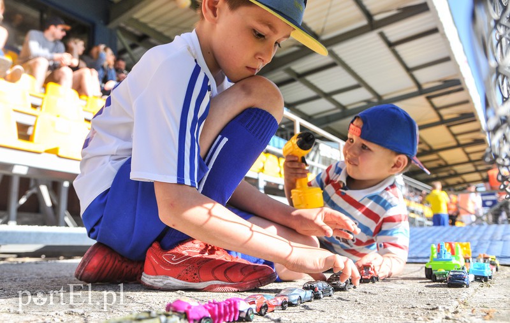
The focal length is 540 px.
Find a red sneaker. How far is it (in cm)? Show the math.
Pixel: (202, 269)
Opposite edges: (146, 264), (275, 275)
Size in the image = sqrt((275 - 146)^2 + (275 - 264)^2) = 129 px
True size: about 21.1 cm
Depth = focal length * true size / size in the image = 540 * 21.1 / 129 = 88.3 cm
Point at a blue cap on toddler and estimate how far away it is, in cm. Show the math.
Pixel: (389, 130)
Opposite edges: (359, 113), (429, 172)
Size in the image = sqrt((429 - 359)^2 + (172 - 113)^2) = 92 px
True size: about 22.0 cm
Depth = focal length * true size / size in the image = 540 * 22.0 / 92 = 129.1 cm
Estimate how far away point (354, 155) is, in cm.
131.3
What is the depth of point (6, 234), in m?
1.525
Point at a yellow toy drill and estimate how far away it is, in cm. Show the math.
Pixel: (301, 184)
Opposite edges: (298, 133), (308, 208)
Size in the image = sqrt((308 - 298)^2 + (208 - 133)^2) = 76 px
True size: about 16.6 cm
Depth = focal length * true size / size in the image = 540 * 16.6 / 76 = 117.9 cm
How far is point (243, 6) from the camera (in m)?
0.841
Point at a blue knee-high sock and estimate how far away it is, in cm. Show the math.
Pixel: (232, 157)
Opposite edges: (167, 249), (265, 111)
Size in the image = sqrt((265 - 167)^2 + (249 - 111)^2) = 169 px
True size: about 28.1 cm
Depth = focal length * true size / size in the image = 540 * 28.1 / 169 = 89.8 cm
